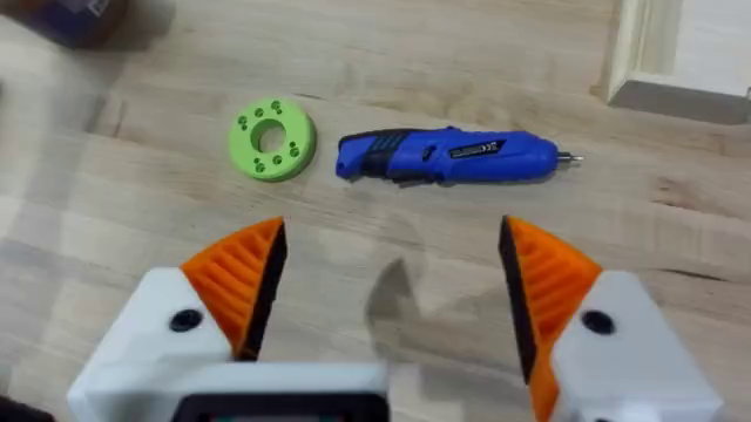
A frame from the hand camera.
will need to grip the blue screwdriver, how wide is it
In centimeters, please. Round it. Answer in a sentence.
Side to side, the width of the blue screwdriver is about 5 centimetres.
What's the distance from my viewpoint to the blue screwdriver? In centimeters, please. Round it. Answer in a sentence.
Relative to the camera, the blue screwdriver sits at a depth of 39 centimetres.
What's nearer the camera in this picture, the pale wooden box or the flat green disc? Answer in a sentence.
From the camera's viewpoint, the closer of the pale wooden box and the flat green disc is the pale wooden box.
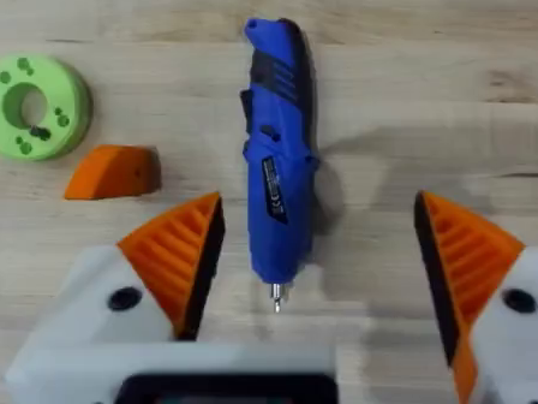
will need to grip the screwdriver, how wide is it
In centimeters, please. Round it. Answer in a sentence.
Side to side, the width of the screwdriver is about 5 centimetres.
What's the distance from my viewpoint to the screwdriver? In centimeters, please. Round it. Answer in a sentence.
Relative to the camera, the screwdriver sits at a depth of 33 centimetres.
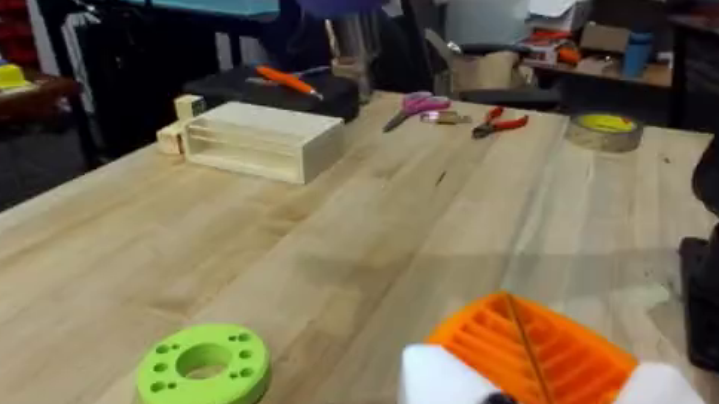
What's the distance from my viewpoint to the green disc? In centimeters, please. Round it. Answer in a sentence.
Relative to the camera, the green disc sits at a depth of 39 centimetres.
